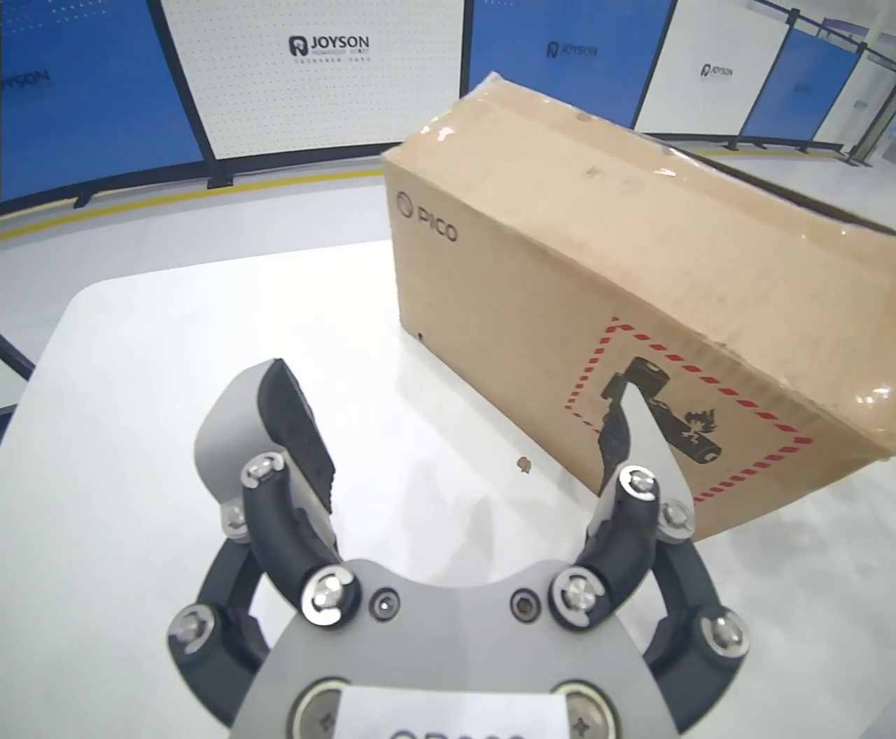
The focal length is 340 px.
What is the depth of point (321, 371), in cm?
31.8
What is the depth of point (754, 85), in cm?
256.7
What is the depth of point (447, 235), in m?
0.22
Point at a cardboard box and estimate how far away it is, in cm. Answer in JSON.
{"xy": [564, 252], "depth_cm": 16.8}
